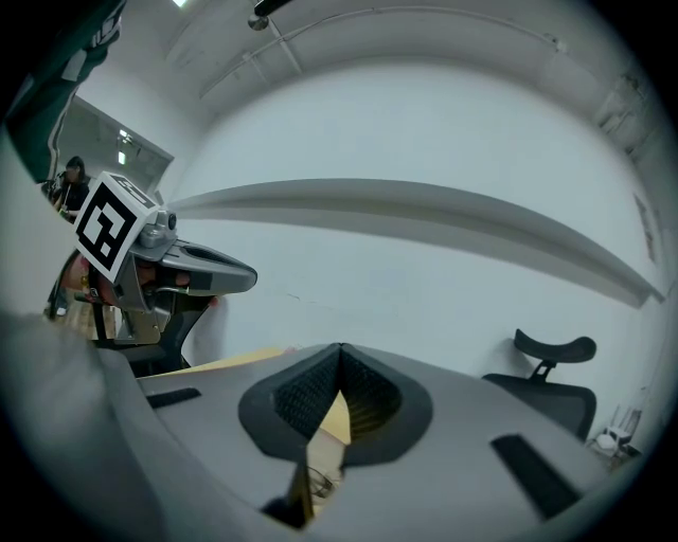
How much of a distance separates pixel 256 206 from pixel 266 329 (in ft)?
2.27

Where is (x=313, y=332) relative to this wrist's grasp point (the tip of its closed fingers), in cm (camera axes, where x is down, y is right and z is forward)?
(22.1, -11.2, 53.4)

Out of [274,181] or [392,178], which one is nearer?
[392,178]

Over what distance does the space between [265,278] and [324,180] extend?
21.01 inches

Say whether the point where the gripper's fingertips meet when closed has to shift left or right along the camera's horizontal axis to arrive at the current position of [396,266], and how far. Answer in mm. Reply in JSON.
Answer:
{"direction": "right", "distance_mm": 214}

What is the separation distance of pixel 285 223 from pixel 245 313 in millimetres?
521

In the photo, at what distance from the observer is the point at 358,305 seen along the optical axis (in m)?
0.60

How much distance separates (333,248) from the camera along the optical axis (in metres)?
0.67

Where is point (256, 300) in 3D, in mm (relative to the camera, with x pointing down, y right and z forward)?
(165, -429, 753)

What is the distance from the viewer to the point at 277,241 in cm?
76.5

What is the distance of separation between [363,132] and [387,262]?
0.56m

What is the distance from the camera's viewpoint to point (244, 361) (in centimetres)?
46.2

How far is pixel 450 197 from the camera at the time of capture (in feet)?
1.53

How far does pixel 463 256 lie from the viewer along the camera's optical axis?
0.52 meters

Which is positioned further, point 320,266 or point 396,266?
point 320,266

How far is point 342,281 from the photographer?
63.8 cm

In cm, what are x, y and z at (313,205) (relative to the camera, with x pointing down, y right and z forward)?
(-29.6, -13.6, 73.5)

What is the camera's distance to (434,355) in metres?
0.49

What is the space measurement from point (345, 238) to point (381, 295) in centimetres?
27.3

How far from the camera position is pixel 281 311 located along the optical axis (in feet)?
2.30

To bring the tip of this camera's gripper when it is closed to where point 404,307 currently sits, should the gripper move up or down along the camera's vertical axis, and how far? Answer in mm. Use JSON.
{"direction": "down", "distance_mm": 93}

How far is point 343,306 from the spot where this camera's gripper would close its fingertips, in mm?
525

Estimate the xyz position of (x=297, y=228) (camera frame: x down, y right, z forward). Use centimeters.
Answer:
(-19.0, -21.2, 74.2)

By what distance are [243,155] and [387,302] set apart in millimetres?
1177

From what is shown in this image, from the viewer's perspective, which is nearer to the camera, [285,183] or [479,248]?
[479,248]
